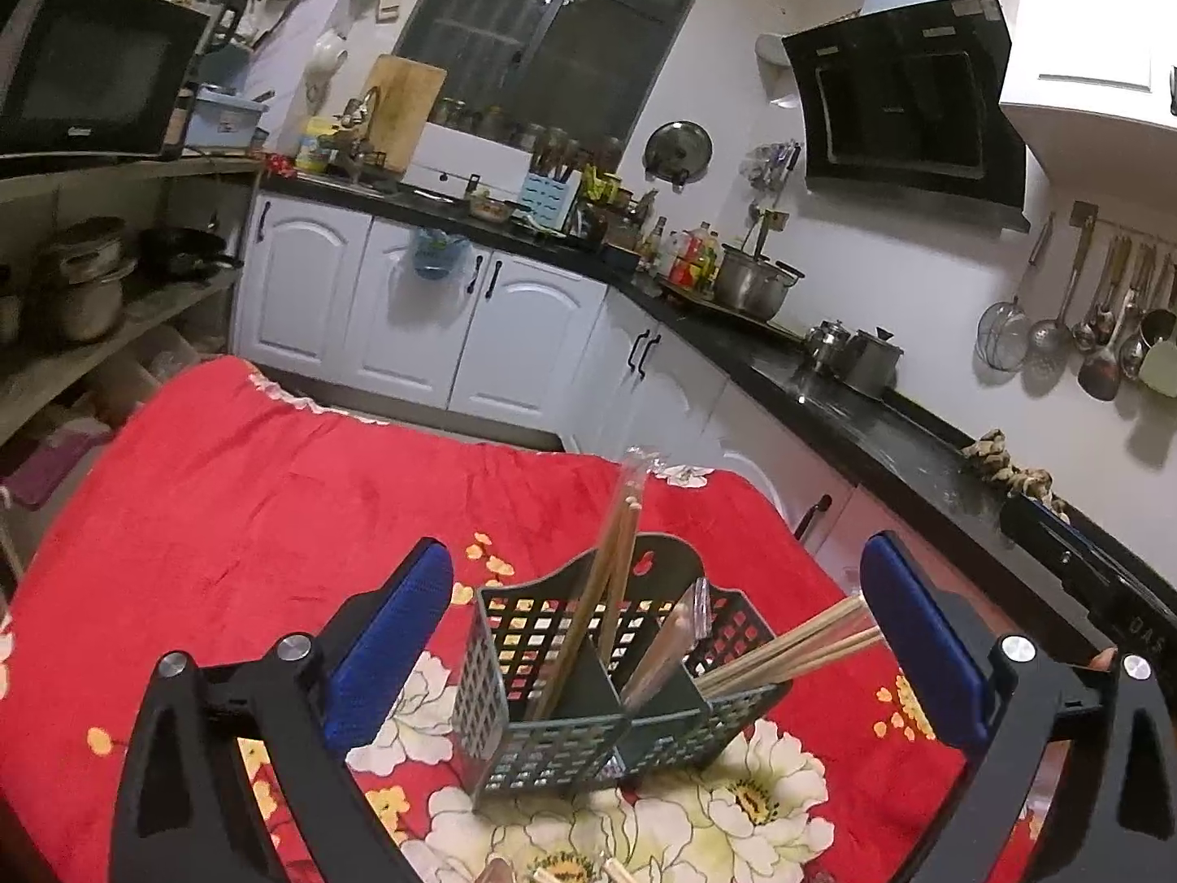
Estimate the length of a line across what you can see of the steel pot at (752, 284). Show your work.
True span ~ 20.9 cm
Opposite edges: (717, 274), (785, 296)
Span in the image = sqrt((785 - 717)**2 + (296 - 274)**2) = 71 px
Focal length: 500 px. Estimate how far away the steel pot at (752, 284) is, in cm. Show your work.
Distance = focal length * true span / span in the image = 500 * 20.9 / 71 = 147.2 cm
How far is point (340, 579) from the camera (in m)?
0.305
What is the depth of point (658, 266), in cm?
206.1
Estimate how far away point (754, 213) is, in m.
1.963
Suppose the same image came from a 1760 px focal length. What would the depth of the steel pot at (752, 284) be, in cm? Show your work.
Distance = focal length * true span / span in the image = 1760 * 20.9 / 71 = 518.1 cm
